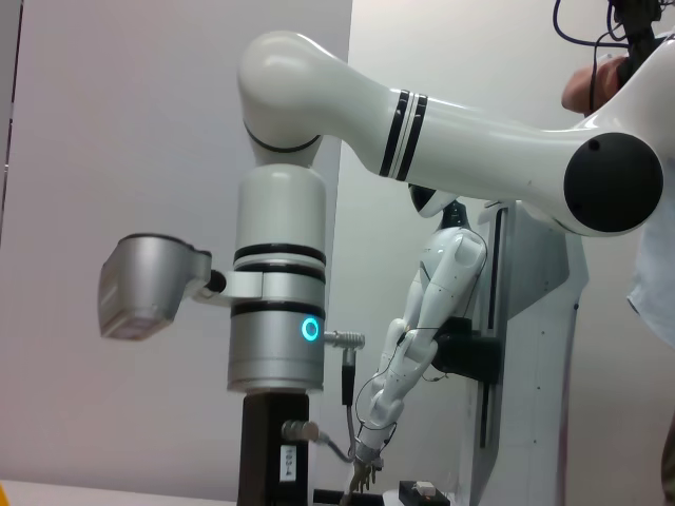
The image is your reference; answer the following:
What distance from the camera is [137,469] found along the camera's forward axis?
777 mm

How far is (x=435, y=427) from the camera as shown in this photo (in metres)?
2.52

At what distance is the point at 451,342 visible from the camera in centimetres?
198.4

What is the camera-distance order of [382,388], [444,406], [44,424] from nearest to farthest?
1. [44,424]
2. [382,388]
3. [444,406]

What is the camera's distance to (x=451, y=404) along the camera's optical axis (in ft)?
8.28

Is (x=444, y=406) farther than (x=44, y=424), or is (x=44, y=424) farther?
(x=444, y=406)

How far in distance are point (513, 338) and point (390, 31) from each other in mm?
1332

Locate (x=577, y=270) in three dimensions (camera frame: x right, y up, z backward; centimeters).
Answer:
(76.6, -4.4, -200.6)

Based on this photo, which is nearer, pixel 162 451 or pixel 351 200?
pixel 162 451

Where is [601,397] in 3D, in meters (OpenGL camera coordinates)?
(1.106, -0.580, -2.645)

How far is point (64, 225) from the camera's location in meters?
0.79

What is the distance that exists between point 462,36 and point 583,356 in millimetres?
1388

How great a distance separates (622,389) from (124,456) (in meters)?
2.37

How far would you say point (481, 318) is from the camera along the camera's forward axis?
203.3cm

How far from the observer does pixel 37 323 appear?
78.1 cm

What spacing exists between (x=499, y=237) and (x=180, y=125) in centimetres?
140.5

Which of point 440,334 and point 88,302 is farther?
point 440,334

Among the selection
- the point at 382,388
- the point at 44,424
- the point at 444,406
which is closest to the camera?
the point at 44,424

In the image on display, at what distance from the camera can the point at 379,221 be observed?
260.4 centimetres

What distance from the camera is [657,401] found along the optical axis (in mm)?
2635

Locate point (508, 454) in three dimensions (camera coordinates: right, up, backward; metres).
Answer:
(0.553, -0.617, -2.005)

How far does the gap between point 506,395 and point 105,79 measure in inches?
62.95

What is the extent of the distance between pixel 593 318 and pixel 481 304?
861mm
